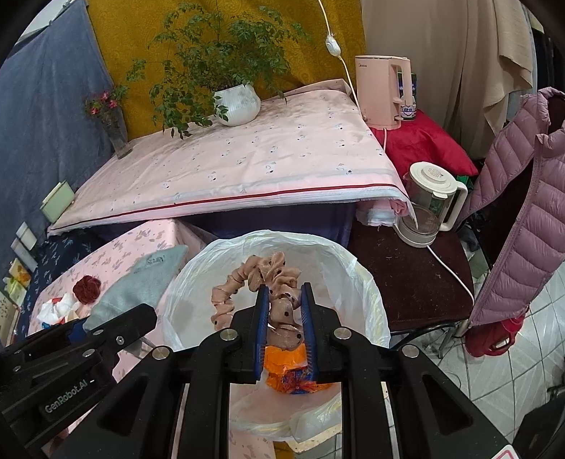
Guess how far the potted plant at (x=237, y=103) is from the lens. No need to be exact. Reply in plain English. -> Somewhere near 62 cm.
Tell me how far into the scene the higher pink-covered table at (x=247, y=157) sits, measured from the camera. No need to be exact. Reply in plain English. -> 47 cm, roughly.
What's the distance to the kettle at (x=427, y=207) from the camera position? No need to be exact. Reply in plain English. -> Close to 51 cm.
